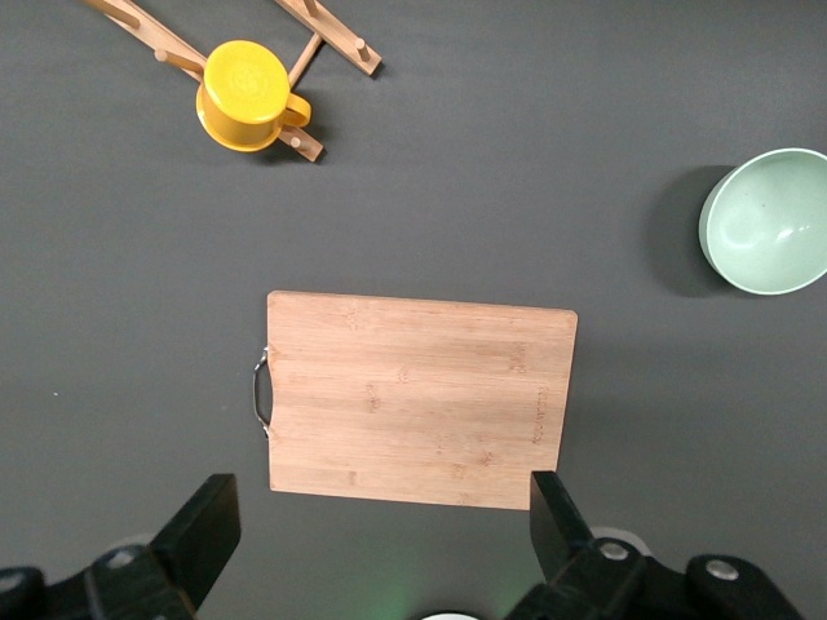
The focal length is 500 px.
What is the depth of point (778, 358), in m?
0.547
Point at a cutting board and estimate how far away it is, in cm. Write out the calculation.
Pixel: (408, 399)
Endpoints: (273, 391), (563, 410)
Size in pixels = sqrt((563 - 273)**2 + (410 - 391)**2) = 291 px
Actual size ~ 32.5 cm
Depth = focal length * actual size / size in pixels = 500 * 32.5 / 291 = 55.8 cm
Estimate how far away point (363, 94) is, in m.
0.499
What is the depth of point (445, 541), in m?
0.613
